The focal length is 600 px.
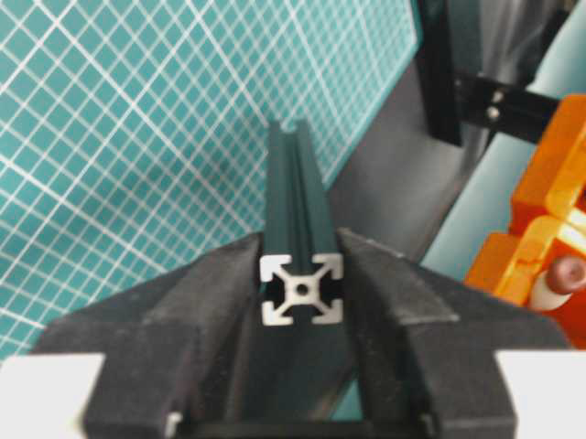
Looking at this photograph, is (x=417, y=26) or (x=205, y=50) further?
(x=417, y=26)

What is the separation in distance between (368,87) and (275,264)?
27.8 cm

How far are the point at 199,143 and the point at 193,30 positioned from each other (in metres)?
0.054

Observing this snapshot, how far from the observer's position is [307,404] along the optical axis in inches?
22.33

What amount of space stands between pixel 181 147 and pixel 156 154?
0.015 m

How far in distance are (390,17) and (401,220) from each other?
229 mm

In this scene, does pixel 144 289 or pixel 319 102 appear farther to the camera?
pixel 319 102

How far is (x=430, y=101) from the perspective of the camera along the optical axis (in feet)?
1.645

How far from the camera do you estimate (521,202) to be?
0.340 meters

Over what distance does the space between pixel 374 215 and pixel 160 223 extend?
258 mm

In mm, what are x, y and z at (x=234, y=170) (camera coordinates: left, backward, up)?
(29, -317, 31)

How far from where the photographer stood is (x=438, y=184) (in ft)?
2.009

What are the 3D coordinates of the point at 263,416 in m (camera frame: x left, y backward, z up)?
(0.022, -0.492, -0.156)

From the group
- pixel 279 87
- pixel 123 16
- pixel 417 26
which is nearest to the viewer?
pixel 123 16

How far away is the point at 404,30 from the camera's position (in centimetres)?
40.5

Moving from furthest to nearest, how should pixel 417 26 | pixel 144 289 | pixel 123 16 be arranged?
pixel 417 26
pixel 123 16
pixel 144 289

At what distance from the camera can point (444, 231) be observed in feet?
2.279

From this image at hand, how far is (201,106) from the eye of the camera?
275 mm

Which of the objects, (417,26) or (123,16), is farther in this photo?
(417,26)

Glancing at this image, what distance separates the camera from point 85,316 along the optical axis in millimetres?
86

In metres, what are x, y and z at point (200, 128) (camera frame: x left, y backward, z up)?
(0.042, -0.281, 0.047)

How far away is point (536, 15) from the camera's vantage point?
62.4 centimetres

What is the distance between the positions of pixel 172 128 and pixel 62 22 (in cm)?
7.3
